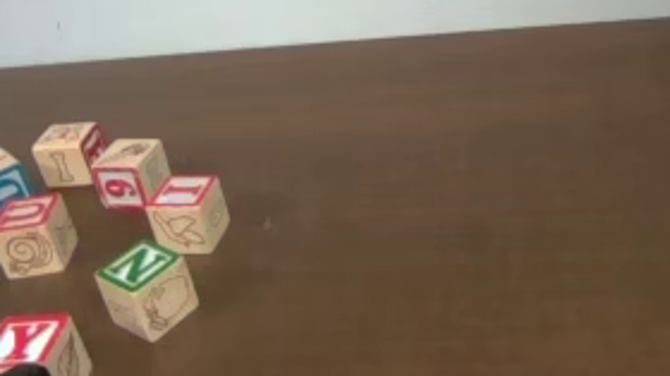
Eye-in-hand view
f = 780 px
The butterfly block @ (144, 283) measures 0.04 meters across.
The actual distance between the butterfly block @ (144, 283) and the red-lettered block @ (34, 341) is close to 0.05 meters.
